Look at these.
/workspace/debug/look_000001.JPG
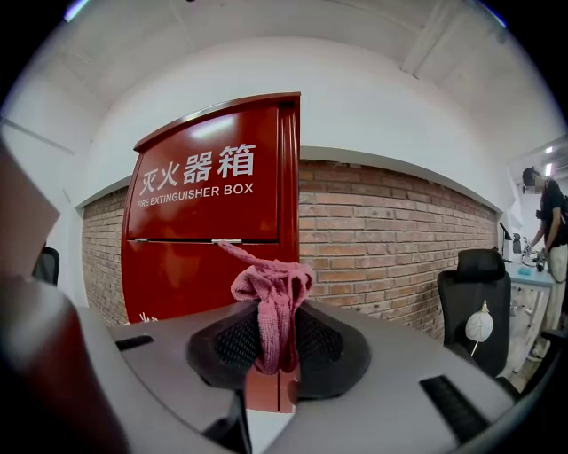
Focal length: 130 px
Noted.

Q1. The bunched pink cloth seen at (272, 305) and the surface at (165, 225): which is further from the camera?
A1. surface at (165, 225)

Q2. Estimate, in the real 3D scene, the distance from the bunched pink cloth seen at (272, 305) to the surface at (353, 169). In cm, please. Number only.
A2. 73.3

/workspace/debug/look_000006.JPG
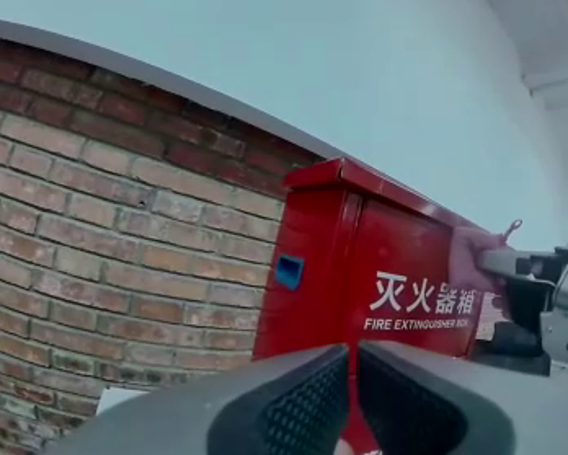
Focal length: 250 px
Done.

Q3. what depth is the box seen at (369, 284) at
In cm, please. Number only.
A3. 24.7

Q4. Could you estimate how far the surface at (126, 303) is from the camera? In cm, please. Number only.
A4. 53.7

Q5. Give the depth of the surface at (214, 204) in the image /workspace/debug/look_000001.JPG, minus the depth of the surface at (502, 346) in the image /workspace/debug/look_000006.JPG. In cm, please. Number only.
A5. -70.9

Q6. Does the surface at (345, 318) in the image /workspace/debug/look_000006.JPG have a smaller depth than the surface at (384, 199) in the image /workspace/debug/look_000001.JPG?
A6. yes

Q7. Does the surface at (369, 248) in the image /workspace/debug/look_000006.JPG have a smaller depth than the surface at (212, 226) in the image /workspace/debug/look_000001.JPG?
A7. no

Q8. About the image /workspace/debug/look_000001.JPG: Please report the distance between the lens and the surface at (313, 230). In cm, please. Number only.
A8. 58.7

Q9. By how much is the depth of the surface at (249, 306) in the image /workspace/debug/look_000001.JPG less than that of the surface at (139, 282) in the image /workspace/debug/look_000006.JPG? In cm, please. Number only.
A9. 46.0

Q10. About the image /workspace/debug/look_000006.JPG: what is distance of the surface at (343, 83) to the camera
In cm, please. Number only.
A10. 56.6

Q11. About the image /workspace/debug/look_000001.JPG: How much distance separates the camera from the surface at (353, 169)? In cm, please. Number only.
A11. 60.0

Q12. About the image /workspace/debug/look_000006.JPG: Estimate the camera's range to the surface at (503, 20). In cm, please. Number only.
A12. 105.9

